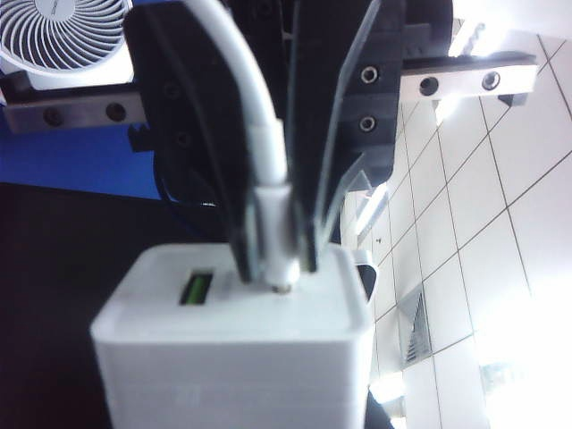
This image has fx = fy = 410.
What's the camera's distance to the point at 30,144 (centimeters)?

69.4 cm

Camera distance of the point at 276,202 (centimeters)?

8.5 cm

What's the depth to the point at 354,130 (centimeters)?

13.4 cm

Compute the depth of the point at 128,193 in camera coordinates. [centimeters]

68.9 cm

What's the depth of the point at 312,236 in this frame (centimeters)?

9.1 cm

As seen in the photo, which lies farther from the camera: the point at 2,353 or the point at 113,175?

the point at 113,175

